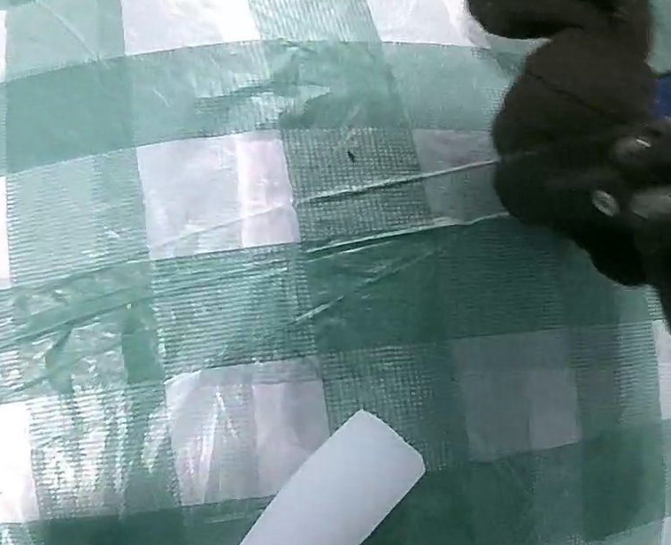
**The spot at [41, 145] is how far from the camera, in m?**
Seen from the camera, the spot at [41, 145] lies at a depth of 0.11 metres.

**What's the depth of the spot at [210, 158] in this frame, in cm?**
The spot at [210, 158] is at a depth of 12 centimetres.

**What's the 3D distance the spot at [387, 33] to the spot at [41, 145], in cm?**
A straight line from the spot at [387, 33] to the spot at [41, 145] would be 9 centimetres long.

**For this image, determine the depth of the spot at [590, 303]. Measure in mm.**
Measured from the camera, the spot at [590, 303] is 131 millimetres away.

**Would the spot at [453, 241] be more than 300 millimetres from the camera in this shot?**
no

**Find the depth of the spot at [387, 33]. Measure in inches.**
Along the camera's viewing axis, the spot at [387, 33] is 5 inches out.

